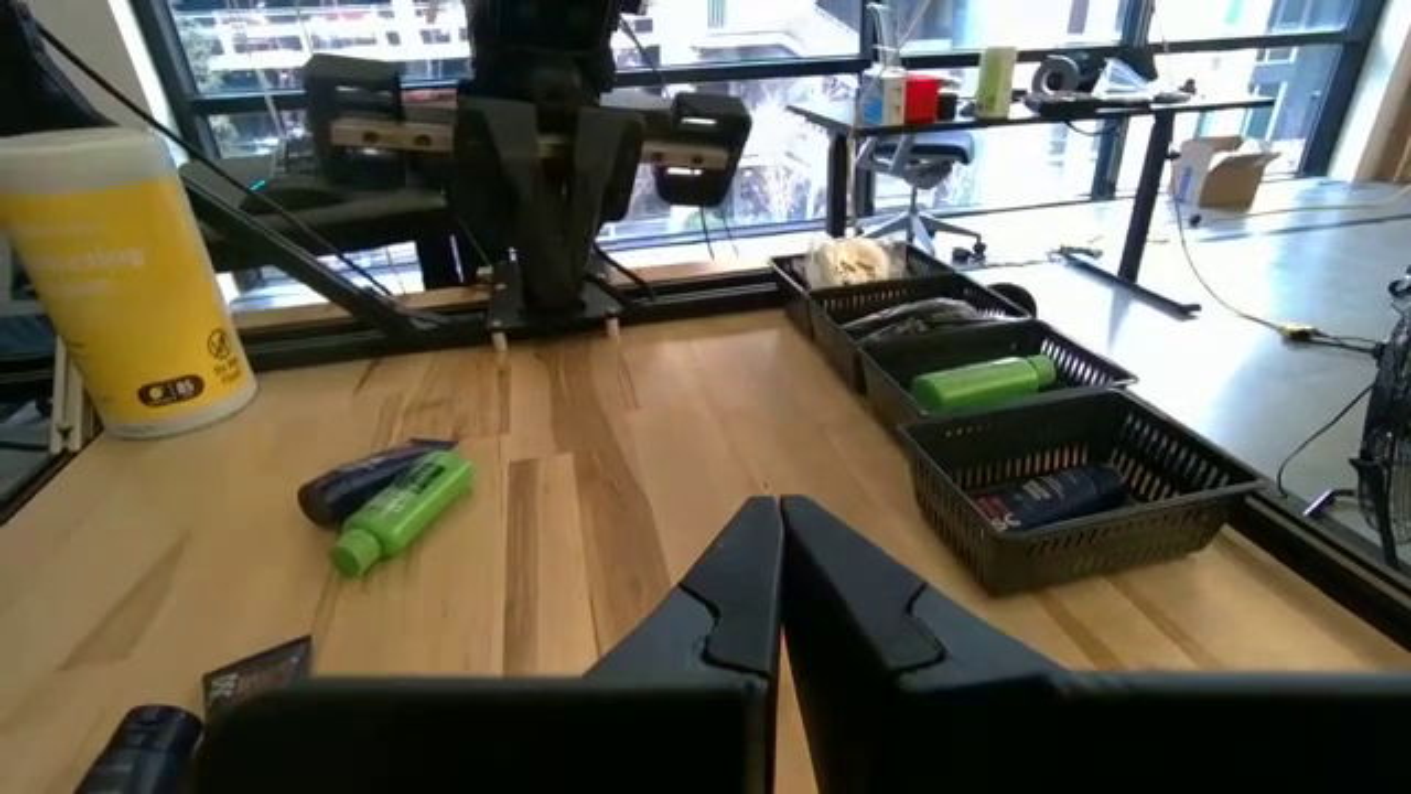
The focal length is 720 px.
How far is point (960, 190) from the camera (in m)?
3.77
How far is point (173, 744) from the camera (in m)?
0.28
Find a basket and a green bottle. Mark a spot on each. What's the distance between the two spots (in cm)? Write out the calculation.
Basket: at (977, 451), depth: about 43.8 cm
Green bottle: at (413, 499), depth: about 42.1 cm
Gap in the image plane: about 34.0 cm
Depth gap = 43.8 - 42.1 = 1.7 cm
Distance = sqrt(gap in the image plane^2 + depth gap^2) = sqrt(34.0^2 + 1.7^2) = 34.0 cm
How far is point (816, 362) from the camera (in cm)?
62.4
